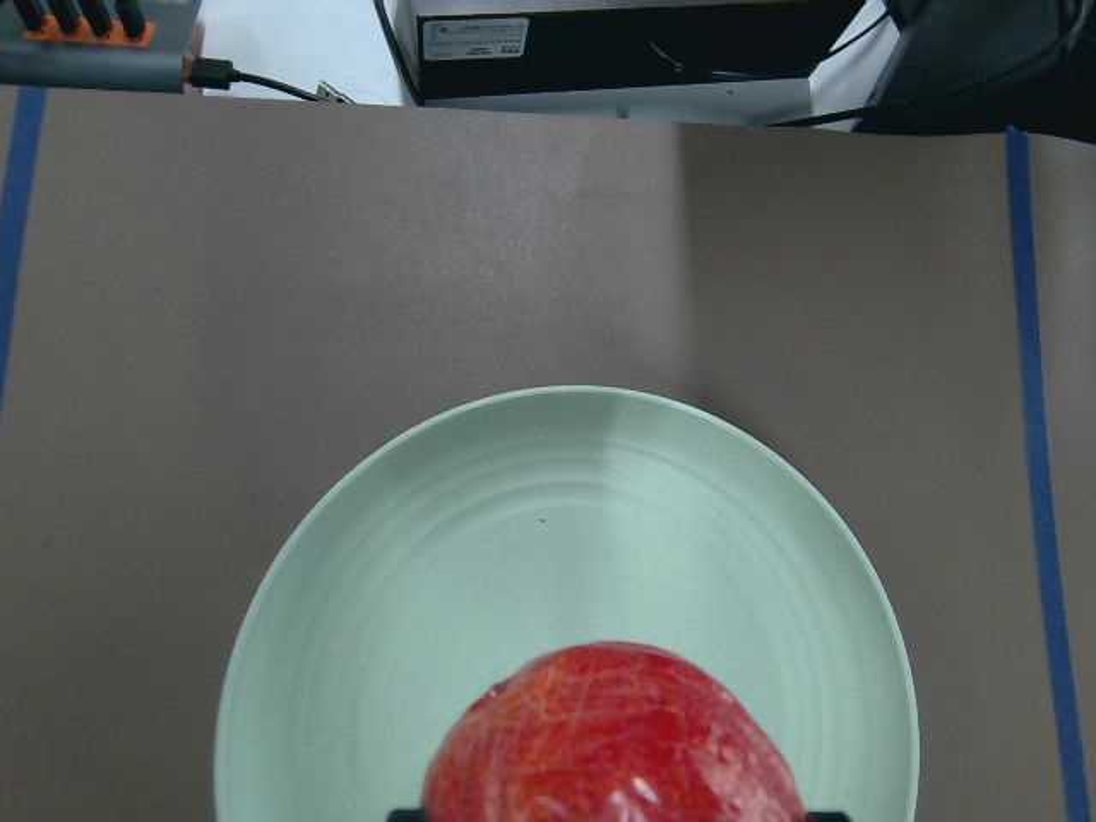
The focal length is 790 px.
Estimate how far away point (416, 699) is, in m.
0.275
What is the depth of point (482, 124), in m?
0.326
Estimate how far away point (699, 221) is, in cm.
33.0
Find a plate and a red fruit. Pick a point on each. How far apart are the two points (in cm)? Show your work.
Plate: pixel (538, 521), depth ≈ 29.2 cm
Red fruit: pixel (607, 732), depth ≈ 19.6 cm
Gap in the image plane ≈ 4.3 cm
Depth gap = 29.2 - 19.6 = 9.6 cm
Distance = sqrt(gap in the image plane^2 + depth gap^2) = sqrt(4.3^2 + 9.6^2) = 10.5 cm
